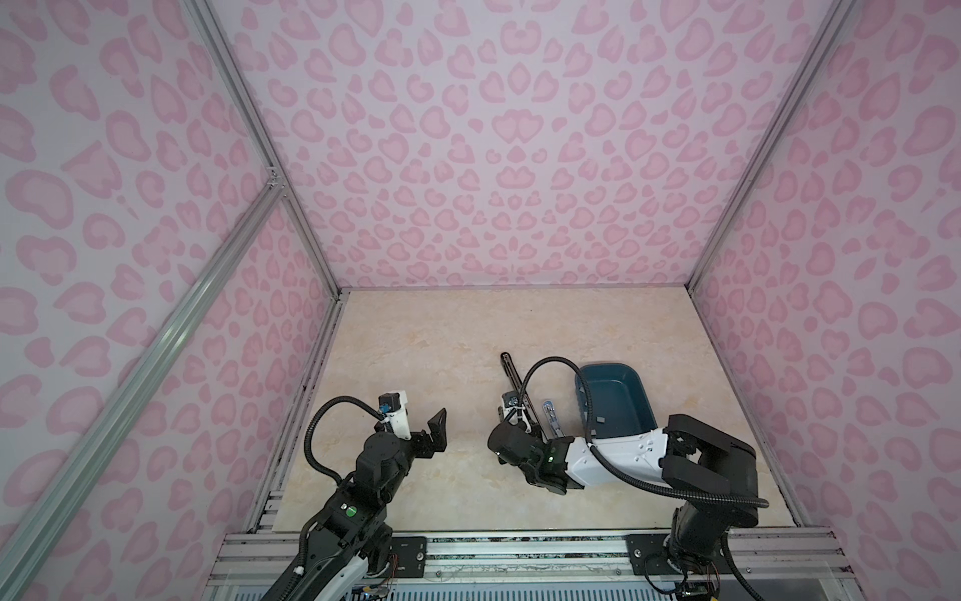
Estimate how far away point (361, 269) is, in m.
1.217
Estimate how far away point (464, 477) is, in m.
0.857
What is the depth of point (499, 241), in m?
1.134
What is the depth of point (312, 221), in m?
1.076
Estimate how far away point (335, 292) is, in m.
1.249
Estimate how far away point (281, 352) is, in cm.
99.0
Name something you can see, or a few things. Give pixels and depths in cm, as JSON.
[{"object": "aluminium diagonal frame bar", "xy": [248, 225], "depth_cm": 81.5}]
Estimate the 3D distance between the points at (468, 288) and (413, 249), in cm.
22.3
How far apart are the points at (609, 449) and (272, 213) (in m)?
0.904
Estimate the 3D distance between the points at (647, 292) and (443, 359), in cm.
69.7
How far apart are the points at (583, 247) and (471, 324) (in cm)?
41.9
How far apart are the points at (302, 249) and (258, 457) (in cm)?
56.8
